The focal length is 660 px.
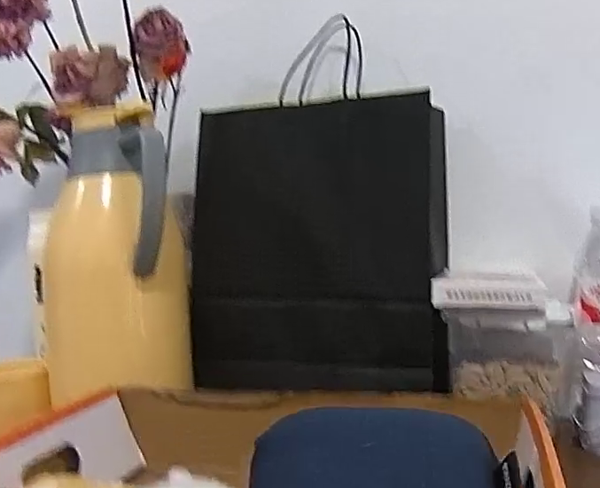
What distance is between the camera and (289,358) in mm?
643

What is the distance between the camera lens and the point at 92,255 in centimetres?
55.3

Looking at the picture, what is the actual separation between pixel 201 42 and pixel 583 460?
2.133 feet

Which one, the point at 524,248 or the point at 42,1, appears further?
the point at 524,248

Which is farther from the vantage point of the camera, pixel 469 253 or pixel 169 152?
pixel 169 152

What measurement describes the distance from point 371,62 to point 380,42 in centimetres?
2.7

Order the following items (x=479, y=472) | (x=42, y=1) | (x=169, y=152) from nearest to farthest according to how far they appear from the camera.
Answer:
(x=479, y=472) < (x=42, y=1) < (x=169, y=152)

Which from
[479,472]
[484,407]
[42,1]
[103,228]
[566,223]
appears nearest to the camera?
[479,472]

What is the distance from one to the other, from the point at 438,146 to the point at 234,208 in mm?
211

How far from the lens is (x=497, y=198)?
68.6 cm

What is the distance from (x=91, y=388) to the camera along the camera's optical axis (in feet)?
1.800

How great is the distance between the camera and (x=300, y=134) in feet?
2.143

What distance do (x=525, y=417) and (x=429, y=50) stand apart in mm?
449

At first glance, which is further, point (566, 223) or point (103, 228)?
point (566, 223)

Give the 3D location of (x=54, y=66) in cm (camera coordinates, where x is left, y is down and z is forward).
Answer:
(24.5, -18.8, 61.9)

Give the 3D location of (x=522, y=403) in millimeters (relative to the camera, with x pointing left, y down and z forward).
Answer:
(-155, 108, 431)

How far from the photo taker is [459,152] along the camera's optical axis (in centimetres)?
70.0

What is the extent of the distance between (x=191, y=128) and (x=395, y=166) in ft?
1.020

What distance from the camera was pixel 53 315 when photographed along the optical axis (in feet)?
1.869

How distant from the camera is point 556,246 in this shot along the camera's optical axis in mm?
664

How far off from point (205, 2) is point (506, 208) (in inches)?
17.98

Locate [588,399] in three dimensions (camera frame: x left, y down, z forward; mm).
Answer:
(-254, 130, 529)

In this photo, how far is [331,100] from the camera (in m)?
0.642
